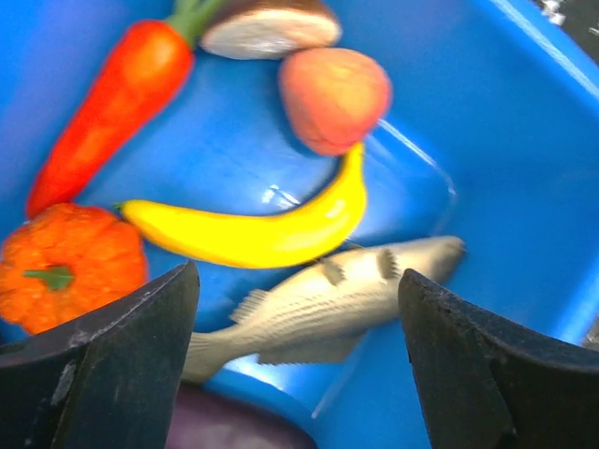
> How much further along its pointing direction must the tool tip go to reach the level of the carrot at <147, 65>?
~13.1 cm
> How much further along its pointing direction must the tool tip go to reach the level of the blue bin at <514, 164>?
~11.5 cm
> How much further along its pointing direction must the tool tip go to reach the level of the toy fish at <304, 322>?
~4.0 cm
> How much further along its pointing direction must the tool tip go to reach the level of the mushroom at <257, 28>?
~13.4 cm
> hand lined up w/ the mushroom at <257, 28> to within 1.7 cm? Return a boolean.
false
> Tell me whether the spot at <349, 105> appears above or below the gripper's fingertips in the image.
above
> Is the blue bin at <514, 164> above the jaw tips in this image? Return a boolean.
true
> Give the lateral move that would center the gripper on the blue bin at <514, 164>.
right by 13.6 cm
